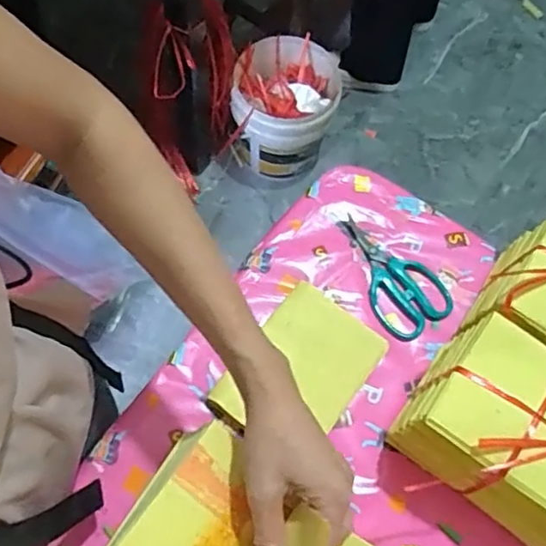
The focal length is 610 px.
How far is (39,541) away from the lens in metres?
0.442

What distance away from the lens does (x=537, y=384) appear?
507 millimetres

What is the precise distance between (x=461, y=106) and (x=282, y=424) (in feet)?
4.761

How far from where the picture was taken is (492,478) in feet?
1.685

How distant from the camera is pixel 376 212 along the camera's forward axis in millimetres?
706

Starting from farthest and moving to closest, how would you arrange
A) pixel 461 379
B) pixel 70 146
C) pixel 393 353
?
pixel 393 353 > pixel 461 379 > pixel 70 146

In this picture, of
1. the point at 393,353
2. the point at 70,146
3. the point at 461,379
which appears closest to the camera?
the point at 70,146

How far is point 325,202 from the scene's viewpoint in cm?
71.1

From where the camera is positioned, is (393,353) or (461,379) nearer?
(461,379)

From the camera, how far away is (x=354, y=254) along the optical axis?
68.5cm

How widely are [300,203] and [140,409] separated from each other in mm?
289

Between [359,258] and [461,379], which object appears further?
[359,258]

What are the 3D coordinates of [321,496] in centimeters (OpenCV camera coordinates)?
(3.1, 14.2, 39.7)

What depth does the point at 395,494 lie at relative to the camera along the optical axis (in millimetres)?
598

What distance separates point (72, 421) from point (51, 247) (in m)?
0.604

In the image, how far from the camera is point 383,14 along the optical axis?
1693mm

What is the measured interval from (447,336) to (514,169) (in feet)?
3.533

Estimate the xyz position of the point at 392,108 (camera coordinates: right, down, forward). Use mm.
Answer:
(325, -447, 1656)

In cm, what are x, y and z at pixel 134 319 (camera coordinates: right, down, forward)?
(-32.1, 10.6, 142.2)

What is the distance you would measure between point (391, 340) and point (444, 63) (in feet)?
4.198

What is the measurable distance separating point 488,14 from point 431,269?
1372 mm

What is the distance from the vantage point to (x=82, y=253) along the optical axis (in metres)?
1.041
